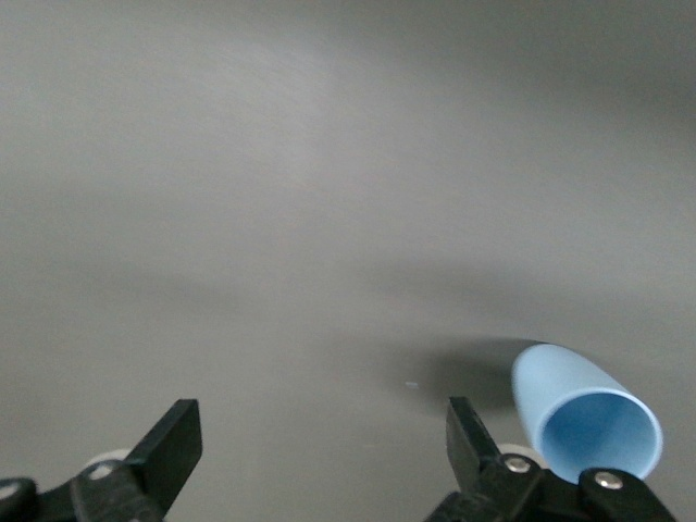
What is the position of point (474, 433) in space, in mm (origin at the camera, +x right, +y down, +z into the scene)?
(34, 46, 116)

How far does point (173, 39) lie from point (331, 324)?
28.3cm

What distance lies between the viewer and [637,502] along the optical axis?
8.6cm

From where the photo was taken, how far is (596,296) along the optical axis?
0.359m

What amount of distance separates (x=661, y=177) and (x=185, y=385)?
46.4 centimetres

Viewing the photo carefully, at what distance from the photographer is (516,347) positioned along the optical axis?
1.230ft

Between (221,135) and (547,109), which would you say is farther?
(221,135)

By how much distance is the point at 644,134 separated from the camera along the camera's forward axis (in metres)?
0.331

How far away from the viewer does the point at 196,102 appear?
36.5cm

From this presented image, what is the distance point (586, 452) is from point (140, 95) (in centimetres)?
46.5

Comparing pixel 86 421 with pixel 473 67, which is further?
pixel 86 421

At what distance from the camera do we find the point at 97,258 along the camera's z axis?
404 millimetres

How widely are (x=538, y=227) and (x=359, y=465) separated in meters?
0.281

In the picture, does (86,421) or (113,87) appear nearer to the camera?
(113,87)

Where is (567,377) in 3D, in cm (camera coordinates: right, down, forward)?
(15.2, 7.9, 29.4)

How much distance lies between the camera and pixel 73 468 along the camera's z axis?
455 millimetres

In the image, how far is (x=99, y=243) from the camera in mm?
401

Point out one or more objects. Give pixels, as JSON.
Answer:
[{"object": "cup", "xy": [582, 420]}]
